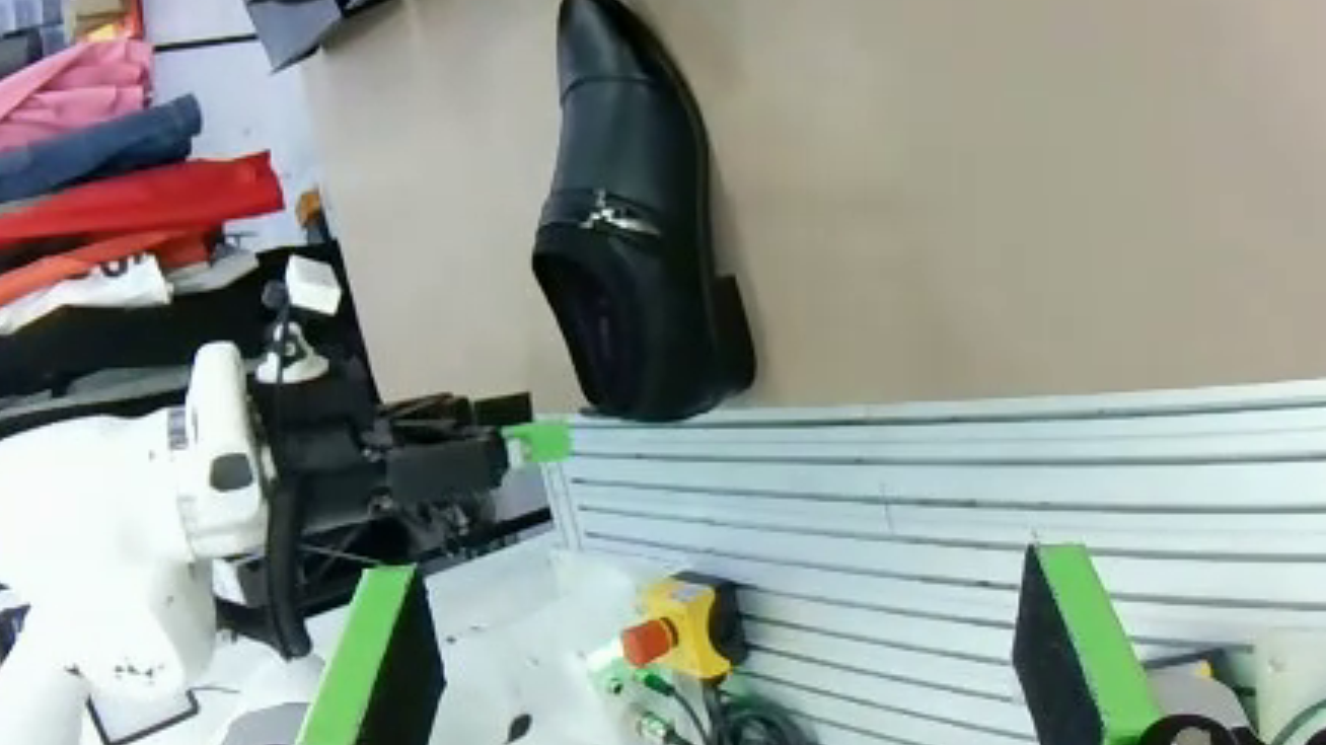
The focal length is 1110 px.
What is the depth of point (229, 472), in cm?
52.2
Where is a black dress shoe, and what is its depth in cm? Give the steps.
Location: (624, 250)
Edge pixels: (542, 222), (708, 185)
Size in the image = sqrt((708 - 542)**2 + (222 - 185)**2) = 170 px
True size ~ 10.2 cm
Depth = focal length * true size / size in the image = 1110 * 10.2 / 170 = 66.6 cm
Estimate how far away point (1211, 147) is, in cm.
41.2
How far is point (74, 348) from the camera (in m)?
1.810
